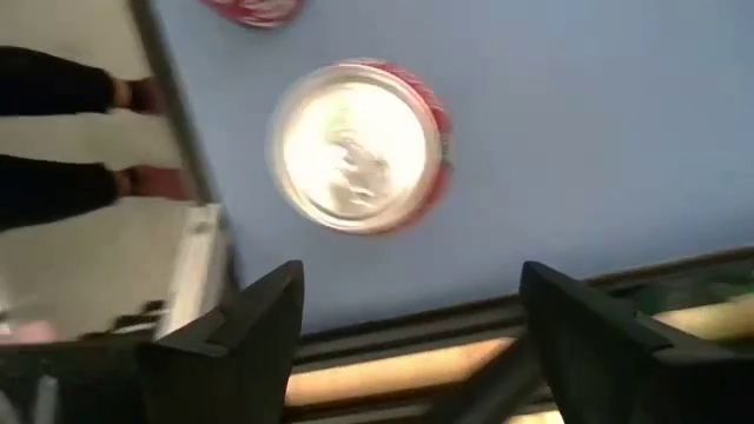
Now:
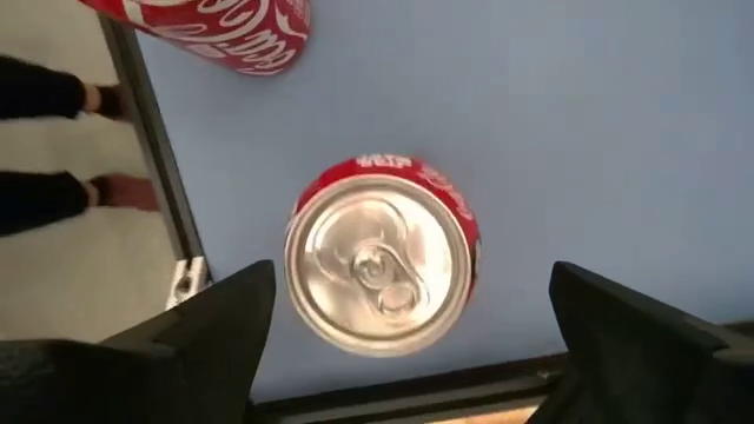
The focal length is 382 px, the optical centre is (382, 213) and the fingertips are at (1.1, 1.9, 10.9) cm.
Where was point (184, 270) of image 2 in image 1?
[200, 215]
